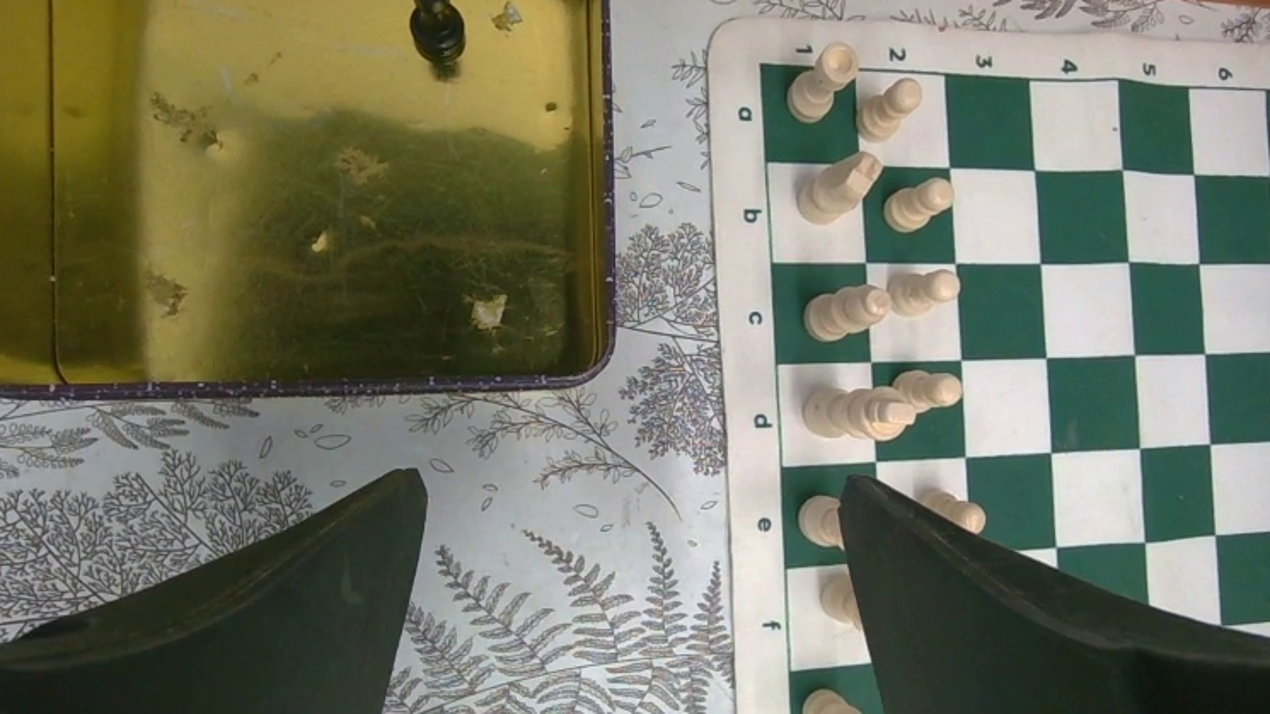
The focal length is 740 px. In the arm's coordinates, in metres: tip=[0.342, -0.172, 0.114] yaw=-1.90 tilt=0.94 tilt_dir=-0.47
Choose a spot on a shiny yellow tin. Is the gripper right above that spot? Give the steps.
Shiny yellow tin: at (261, 203)
Going straight down, the gripper lands at: (582, 468)
Error right in the image ≈ -0.106 m
Error up in the image ≈ 0.086 m
Image right, in the arm's axes = (cos(yaw), sin(yaw)) = (cos(-1.90), sin(-1.90)) = (-0.323, -0.946)
Image up, in the arm's axes = (-sin(yaw), cos(yaw)) = (0.946, -0.323)
Move = error right · image right + error up · image up = -0.106 · (-0.323, -0.946) + 0.086 · (0.946, -0.323) = (0.116, 0.072) m
New position = tip + move = (0.342, -0.172) + (0.116, 0.072) = (0.458, -0.100) m
Distance to move = √(0.116² + 0.072²) = 0.137 m
Lined up (within 0.02 m)? 0.137 ≥ 0.02, so no
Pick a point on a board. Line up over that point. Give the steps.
Board: at (1096, 239)
Going straight down, the gripper lands at: (582, 468)
Error right in the image ≈ 0.203 m
Error up in the image ≈ 0.090 m
Image right, in the arm's axes = (cos(yaw), sin(yaw)) = (cos(-1.90), sin(-1.90)) = (-0.323, -0.946)
Image up, in the arm's axes = (-sin(yaw), cos(yaw)) = (0.946, -0.323)
Move = error right · image right + error up · image up = 0.203 · (-0.323, -0.946) + 0.090 · (0.946, -0.323) = (0.020, -0.221) m
New position = tip + move = (0.342, -0.172) + (0.020, -0.221) = (0.362, -0.393) m
Distance to move = √(0.020² + (-0.221)²) = 0.222 m
Lined up before moving (within 0.02 m)? 0.222 ≥ 0.02, so no
